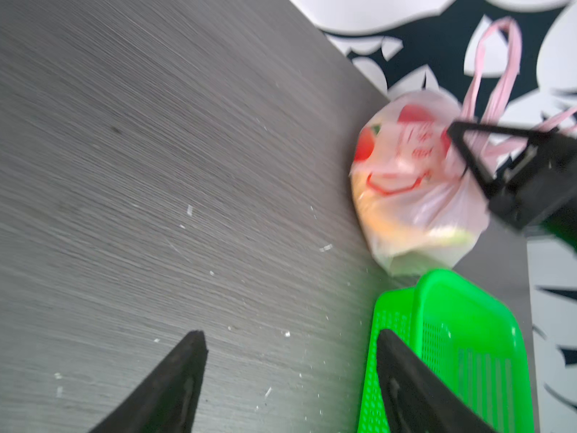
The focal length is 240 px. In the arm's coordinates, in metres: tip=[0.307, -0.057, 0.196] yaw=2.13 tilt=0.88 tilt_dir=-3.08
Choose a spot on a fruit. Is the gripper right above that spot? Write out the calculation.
Fruit: at (393, 228)
Going straight down, the gripper lands at: (195, 306)
Offset right in the picture ≈ 0.229 m
Offset up in the picture ≈ 0.085 m
Picture right, in the arm's axes = (cos(yaw), sin(yaw)) = (cos(2.13), sin(2.13)) = (-0.531, 0.848)
Picture up, in the arm's axes = (-sin(yaw), cos(yaw)) = (-0.848, -0.531)
Move = offset right × picture right + offset up × picture up = 0.229 × (-0.531, 0.848) + 0.085 × (-0.848, -0.531) = (-0.194, 0.149) m
Target = tip + move = (0.307, -0.057) + (-0.194, 0.149) = (0.113, 0.092) m
Length of the move = √((-0.194)² + 0.149²) = 0.245 m
Lined up (within 0.02 m)? 0.245 ≥ 0.02, so no
